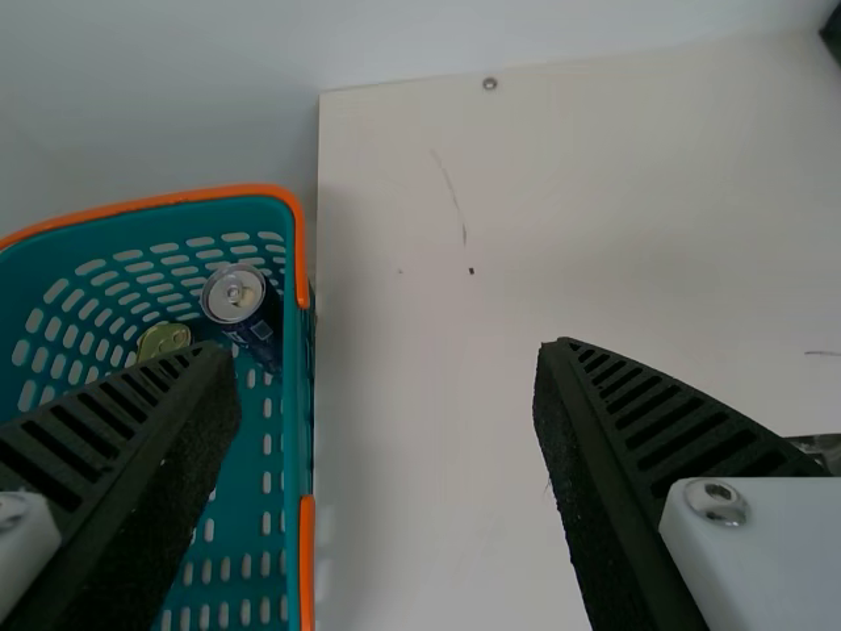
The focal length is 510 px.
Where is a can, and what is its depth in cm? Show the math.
Pixel: (238, 296)
Endpoints: (231, 338), (276, 293)
Apparent span = sqrt((276 - 231)**2 + (338 - 293)**2) = 64 px
True span ~ 5.3 cm
Depth = focal length * true span / apparent span = 510 * 5.3 / 64 = 42.2 cm
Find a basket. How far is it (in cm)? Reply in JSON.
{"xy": [92, 276], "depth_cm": 46.6}
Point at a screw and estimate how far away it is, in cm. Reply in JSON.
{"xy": [714, 500], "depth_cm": 6.6}
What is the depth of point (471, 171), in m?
0.455
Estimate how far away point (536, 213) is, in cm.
43.1
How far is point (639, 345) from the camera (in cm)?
37.6
